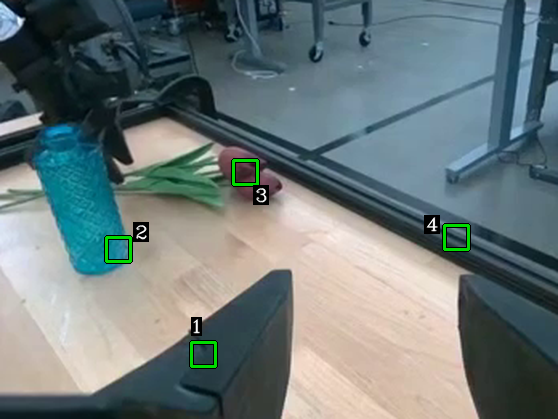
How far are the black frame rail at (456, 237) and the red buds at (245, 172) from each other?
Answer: Roughly 23.2 centimetres
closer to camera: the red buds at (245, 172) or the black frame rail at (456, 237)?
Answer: The black frame rail
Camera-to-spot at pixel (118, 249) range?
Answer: Roughly 50.2 centimetres
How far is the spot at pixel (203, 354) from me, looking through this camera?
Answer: Roughly 6.9 centimetres
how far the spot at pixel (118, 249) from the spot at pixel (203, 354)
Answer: Roughly 45.5 centimetres
